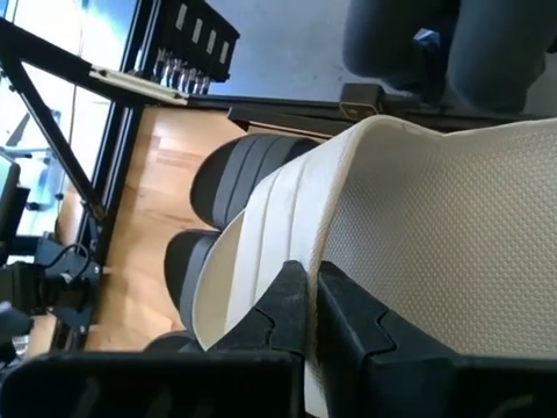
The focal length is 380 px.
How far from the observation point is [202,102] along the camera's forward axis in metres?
0.612

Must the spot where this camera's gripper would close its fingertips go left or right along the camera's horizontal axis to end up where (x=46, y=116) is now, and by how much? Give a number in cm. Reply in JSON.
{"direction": "left", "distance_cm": 34.8}

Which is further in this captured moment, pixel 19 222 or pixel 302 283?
pixel 19 222

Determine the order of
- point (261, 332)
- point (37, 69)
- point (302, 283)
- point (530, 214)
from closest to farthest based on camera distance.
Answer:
point (261, 332) → point (302, 283) → point (530, 214) → point (37, 69)

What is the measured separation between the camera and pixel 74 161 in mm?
596

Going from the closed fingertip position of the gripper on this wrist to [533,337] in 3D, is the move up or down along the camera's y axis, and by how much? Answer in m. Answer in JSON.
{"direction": "down", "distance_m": 0.026}

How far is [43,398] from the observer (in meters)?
0.035

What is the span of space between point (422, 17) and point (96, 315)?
0.854 metres

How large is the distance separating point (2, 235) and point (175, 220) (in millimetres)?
451

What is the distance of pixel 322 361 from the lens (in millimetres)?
91

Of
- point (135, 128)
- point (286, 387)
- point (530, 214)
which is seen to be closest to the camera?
point (286, 387)

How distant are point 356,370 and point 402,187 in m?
0.102

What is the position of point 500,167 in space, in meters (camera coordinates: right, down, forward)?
(0.086, -0.016, 0.146)

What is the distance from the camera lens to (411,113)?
431mm

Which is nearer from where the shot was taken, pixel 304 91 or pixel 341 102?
pixel 341 102

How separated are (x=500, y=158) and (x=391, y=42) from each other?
2.436 feet

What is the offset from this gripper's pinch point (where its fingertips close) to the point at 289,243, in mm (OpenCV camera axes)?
(-6, -9, 9)

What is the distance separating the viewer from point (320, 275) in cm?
9.3

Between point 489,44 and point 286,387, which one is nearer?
point 286,387

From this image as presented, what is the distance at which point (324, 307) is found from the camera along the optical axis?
0.085 metres

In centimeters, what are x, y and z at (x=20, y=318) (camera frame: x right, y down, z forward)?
(-20.8, 8.8, 29.6)

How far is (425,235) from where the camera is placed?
153 mm

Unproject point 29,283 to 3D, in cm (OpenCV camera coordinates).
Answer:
(-39.0, 11.7, 57.9)

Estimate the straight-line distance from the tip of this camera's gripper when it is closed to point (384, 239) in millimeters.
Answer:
57

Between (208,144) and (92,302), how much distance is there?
360 millimetres

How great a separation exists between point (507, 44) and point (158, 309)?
0.702m

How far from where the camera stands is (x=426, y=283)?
150mm
